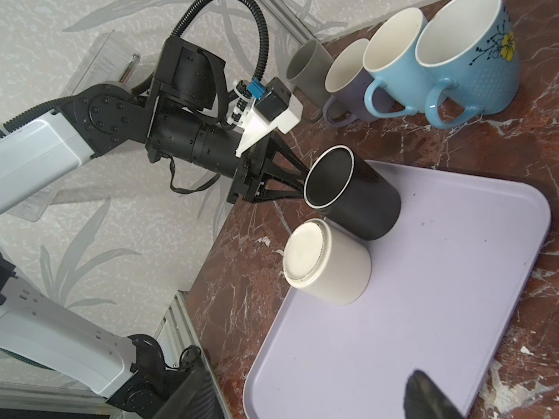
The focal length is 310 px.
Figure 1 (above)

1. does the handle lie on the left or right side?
right
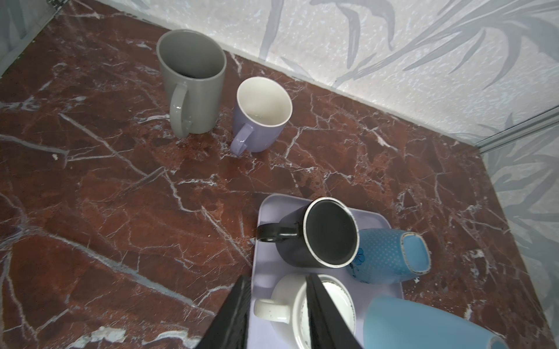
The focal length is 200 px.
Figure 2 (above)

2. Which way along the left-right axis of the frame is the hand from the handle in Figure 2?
right
